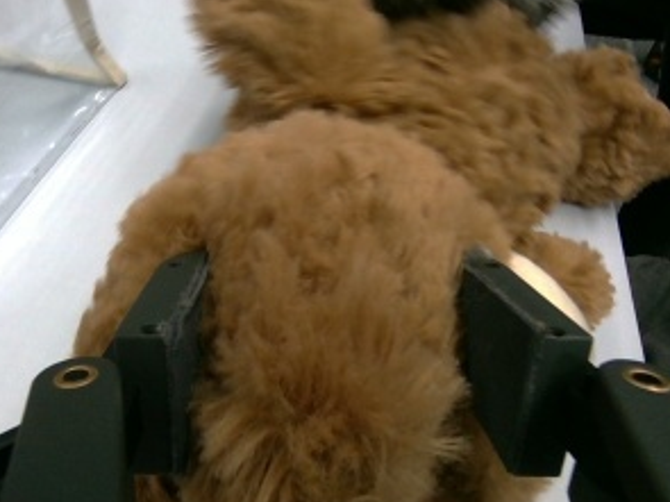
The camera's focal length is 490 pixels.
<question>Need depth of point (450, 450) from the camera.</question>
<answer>The depth is 0.088 metres.</answer>
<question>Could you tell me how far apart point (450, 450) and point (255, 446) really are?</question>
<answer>They're about 0.035 metres apart.</answer>
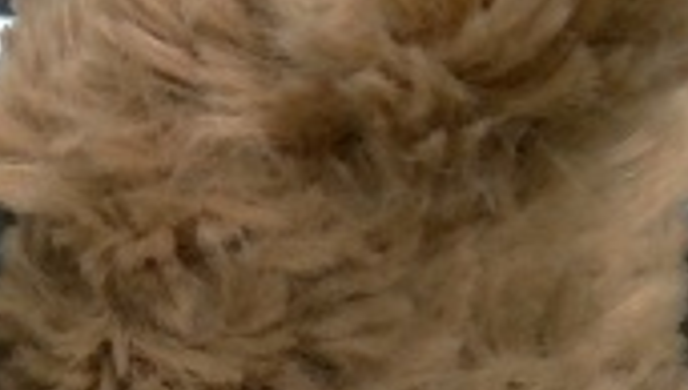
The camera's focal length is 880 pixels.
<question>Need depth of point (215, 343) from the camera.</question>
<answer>The depth is 0.080 metres.</answer>
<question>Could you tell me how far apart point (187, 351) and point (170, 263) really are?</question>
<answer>They're about 0.008 metres apart.</answer>
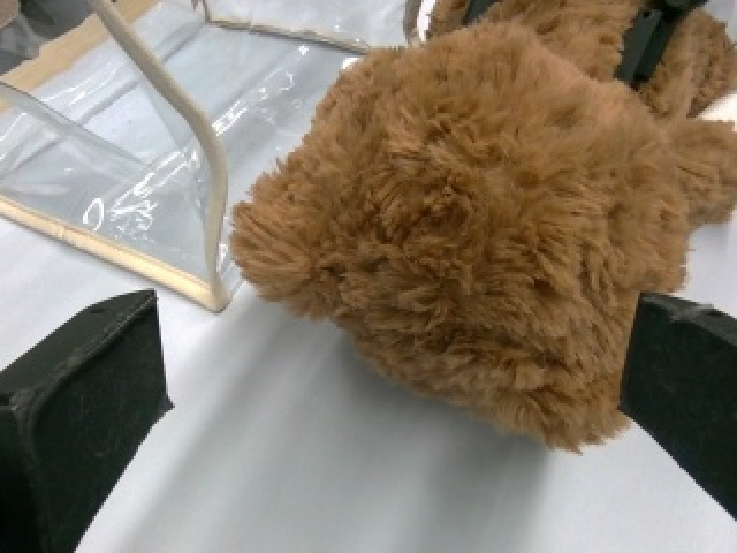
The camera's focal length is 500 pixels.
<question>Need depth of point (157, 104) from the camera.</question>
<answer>The depth is 0.354 metres.</answer>
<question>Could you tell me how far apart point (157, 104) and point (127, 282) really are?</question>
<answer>They're about 0.158 metres apart.</answer>
